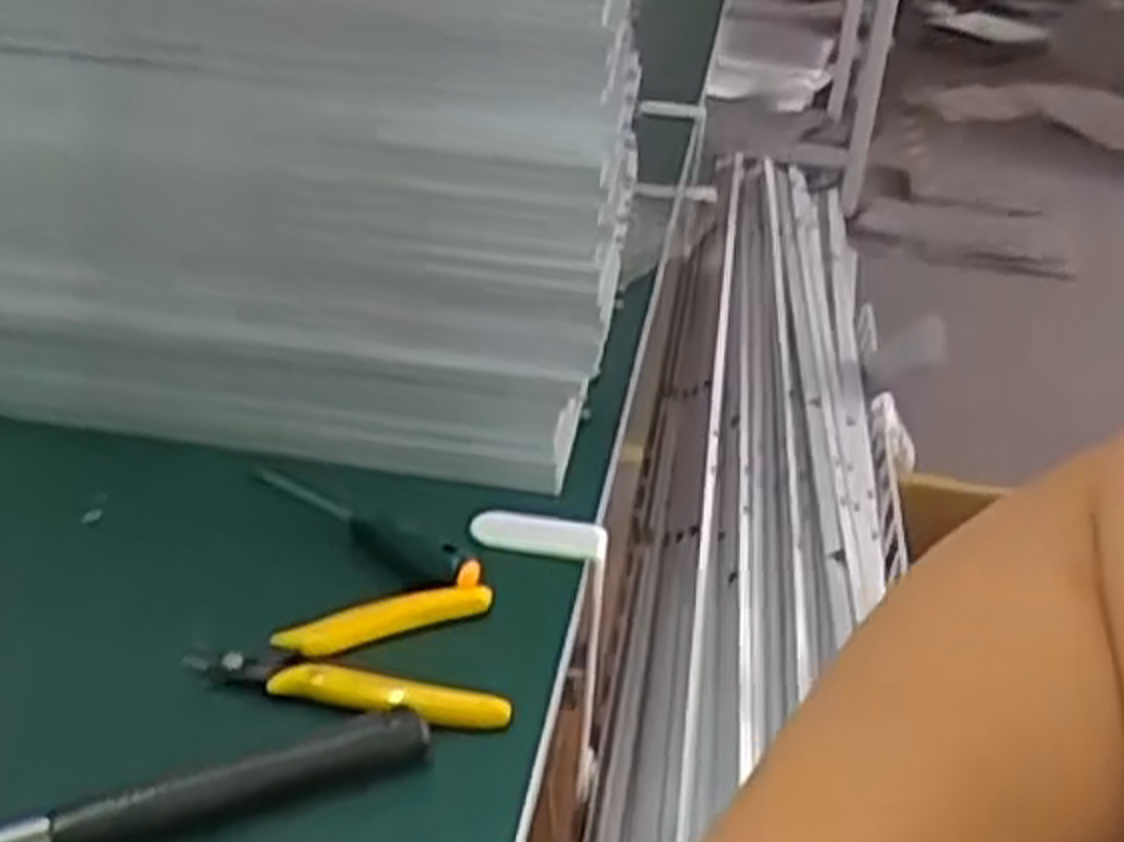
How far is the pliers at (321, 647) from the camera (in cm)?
53.5
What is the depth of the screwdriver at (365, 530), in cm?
61.2
